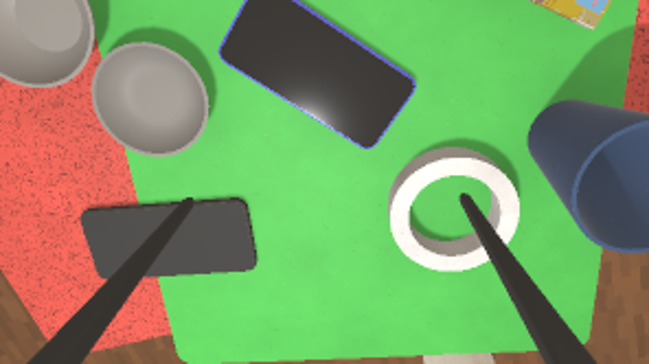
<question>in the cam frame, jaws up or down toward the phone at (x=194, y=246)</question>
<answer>down</answer>
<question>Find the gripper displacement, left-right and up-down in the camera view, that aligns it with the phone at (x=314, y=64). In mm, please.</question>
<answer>left by 18, then up by 21</answer>
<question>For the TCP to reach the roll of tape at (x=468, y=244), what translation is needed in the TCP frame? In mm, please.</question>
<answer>right by 116, then down by 136, then forward by 185</answer>
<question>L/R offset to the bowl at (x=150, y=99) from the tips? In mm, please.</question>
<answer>left by 153</answer>
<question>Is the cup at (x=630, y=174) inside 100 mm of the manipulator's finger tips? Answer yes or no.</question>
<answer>no</answer>
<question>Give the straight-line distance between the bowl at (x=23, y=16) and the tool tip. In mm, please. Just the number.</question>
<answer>316</answer>
